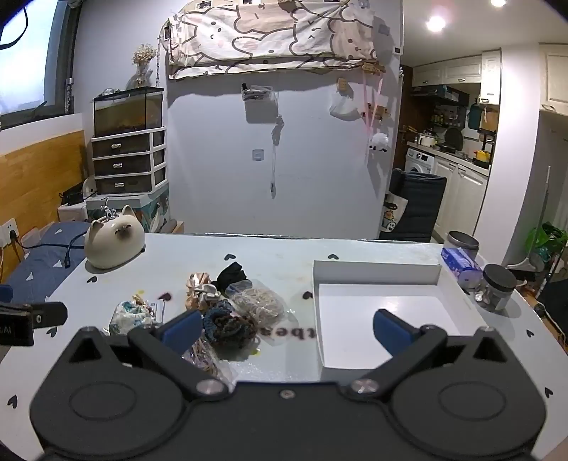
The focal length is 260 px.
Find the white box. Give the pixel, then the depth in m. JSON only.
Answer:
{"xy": [376, 273], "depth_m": 0.571}

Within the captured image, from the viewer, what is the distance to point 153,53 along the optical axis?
2.834 ft

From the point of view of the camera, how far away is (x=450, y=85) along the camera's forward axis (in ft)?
6.976

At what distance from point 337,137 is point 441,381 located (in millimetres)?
1301

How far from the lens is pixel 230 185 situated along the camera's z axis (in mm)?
1313

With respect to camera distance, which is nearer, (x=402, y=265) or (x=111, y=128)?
(x=402, y=265)

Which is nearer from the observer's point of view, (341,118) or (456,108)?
(341,118)

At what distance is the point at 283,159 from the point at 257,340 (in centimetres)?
102.2

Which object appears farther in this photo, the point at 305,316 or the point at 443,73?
the point at 443,73

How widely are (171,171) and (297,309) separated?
3.662 feet

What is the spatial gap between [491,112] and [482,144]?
658mm

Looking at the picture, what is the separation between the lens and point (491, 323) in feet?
1.470

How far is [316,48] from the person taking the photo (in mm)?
953

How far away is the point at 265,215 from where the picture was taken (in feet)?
4.560

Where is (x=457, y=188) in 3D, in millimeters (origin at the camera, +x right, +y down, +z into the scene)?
(1604, -555, 2116)

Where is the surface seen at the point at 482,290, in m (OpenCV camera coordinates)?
(0.466, 0.107, 0.507)

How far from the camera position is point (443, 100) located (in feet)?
8.028

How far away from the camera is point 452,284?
1.686 feet
